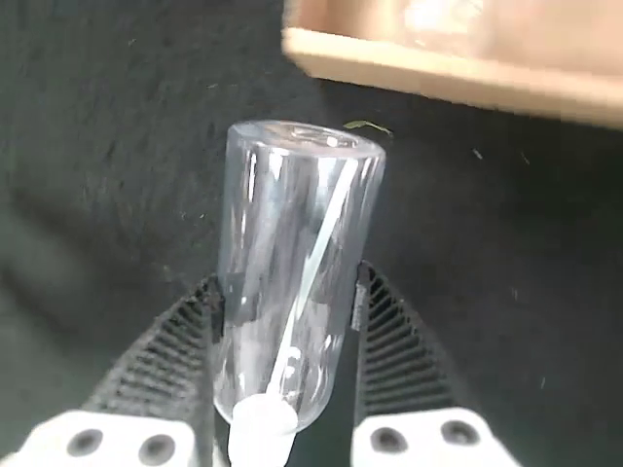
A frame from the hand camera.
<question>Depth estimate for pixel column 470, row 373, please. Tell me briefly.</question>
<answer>Looks like 215 millimeters.</answer>
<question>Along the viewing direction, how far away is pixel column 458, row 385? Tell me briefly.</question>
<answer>Approximately 88 millimeters.</answer>
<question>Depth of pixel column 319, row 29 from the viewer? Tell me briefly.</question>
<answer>188 millimeters, roughly.</answer>
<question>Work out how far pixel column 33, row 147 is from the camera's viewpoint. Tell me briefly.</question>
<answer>Somewhere near 260 millimeters.</answer>
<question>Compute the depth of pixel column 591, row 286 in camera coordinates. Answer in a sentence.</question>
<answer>The camera is 196 millimeters from pixel column 591, row 286.</answer>
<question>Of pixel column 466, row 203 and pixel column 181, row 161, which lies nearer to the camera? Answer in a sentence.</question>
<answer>I'd say pixel column 466, row 203.</answer>
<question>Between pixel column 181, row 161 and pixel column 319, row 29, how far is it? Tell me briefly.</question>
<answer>Around 101 millimeters.</answer>
